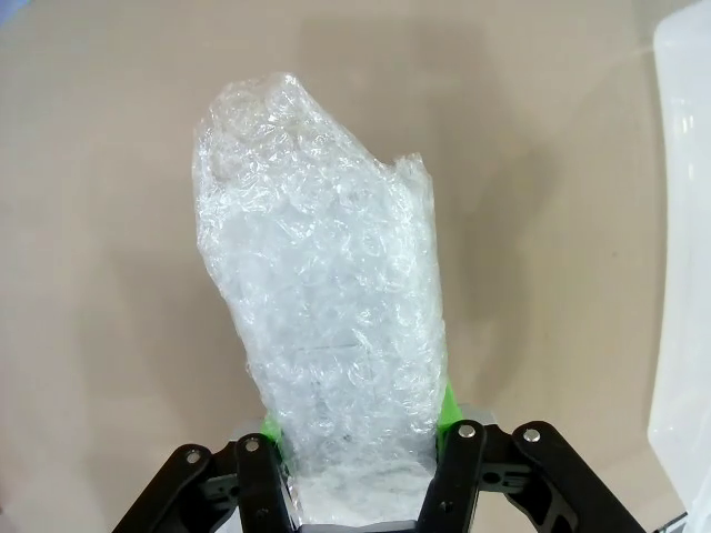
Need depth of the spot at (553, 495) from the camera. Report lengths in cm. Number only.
7.9
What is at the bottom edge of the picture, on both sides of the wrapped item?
It is a black robotic gripper with bright green on its fingers.
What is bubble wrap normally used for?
Protecting fragile items
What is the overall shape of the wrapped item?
Roughly rectangular, with uneven edges
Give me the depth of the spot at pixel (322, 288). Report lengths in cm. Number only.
10.5
